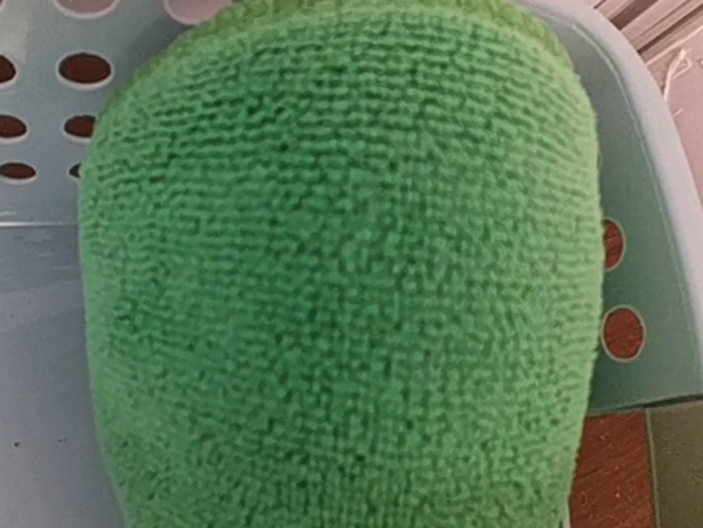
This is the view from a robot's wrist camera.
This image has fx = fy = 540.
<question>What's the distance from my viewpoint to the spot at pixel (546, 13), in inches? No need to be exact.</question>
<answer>Around 3 in</answer>
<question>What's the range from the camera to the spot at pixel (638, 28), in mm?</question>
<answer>Around 231 mm</answer>
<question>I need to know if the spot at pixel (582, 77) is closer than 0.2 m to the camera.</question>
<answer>Yes</answer>
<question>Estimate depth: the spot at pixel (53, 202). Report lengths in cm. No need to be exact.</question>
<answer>Around 10 cm</answer>
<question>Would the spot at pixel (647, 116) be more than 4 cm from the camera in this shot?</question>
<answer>Yes</answer>
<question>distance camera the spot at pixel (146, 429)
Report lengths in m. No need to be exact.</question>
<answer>Around 0.06 m</answer>
